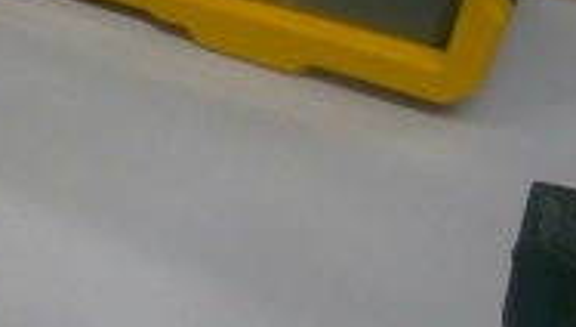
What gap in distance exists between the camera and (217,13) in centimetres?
31.3

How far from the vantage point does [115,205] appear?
0.791 feet

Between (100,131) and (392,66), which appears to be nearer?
(100,131)

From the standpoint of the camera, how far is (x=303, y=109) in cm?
30.0

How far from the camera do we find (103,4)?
1.145 ft

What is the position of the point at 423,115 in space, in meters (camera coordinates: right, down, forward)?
(0.056, -0.020, 0.306)

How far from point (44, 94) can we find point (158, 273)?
0.11m

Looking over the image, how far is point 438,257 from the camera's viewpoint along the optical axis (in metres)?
0.24

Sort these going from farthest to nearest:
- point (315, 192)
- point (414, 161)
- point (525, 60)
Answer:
point (525, 60), point (414, 161), point (315, 192)

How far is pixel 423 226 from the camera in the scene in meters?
0.25

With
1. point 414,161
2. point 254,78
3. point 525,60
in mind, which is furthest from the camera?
point 525,60

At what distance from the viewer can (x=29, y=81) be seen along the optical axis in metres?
0.29

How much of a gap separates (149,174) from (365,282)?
0.09 m

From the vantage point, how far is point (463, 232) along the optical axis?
0.833 feet

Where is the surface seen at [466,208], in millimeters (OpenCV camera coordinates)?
(64, 17, 264)

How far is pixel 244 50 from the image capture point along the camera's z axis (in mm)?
319

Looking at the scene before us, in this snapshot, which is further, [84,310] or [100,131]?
[100,131]

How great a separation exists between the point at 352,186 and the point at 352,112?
1.86 inches

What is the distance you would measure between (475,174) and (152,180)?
0.13m

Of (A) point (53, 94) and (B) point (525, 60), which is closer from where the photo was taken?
(A) point (53, 94)

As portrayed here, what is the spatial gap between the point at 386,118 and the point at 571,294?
0.22 metres

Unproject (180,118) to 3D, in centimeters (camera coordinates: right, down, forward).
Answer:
(-4.7, -1.9, 28.4)

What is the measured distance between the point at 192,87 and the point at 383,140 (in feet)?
0.28
